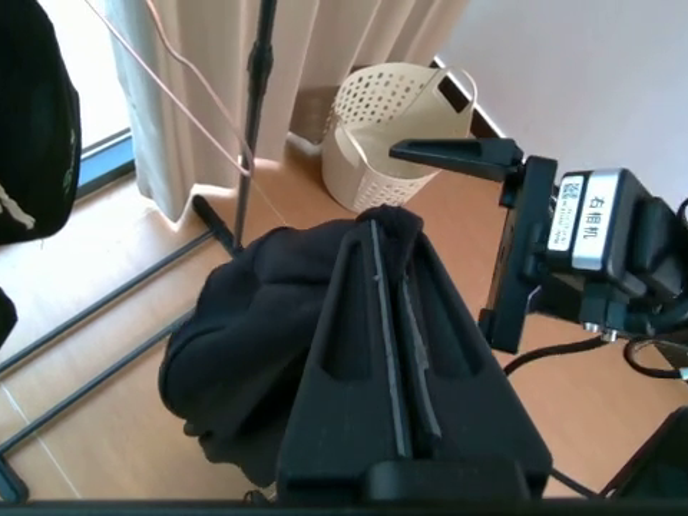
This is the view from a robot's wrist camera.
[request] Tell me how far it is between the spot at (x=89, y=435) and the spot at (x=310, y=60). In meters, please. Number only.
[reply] 1.08
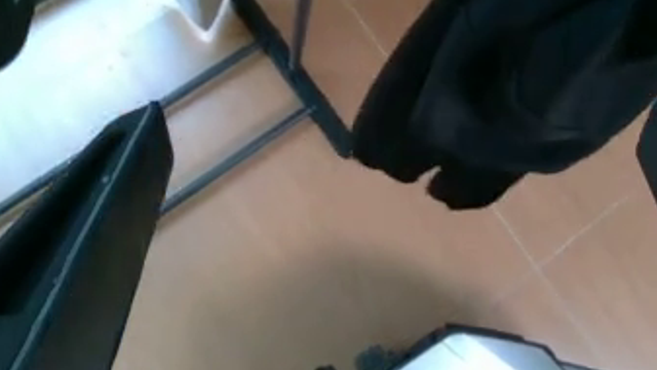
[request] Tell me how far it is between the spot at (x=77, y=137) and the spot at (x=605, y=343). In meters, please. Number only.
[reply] 1.08
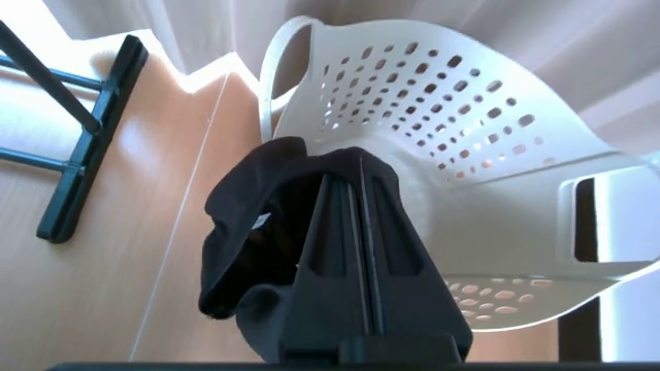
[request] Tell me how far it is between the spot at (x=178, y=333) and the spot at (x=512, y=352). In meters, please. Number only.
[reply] 0.65
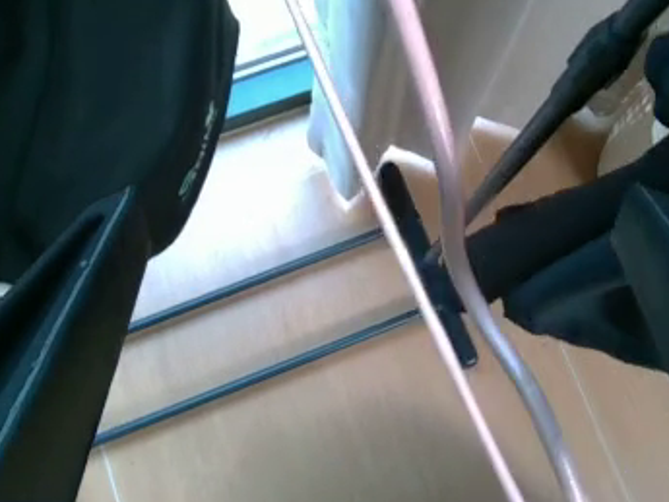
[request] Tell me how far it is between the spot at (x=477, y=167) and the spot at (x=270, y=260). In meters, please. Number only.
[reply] 0.44
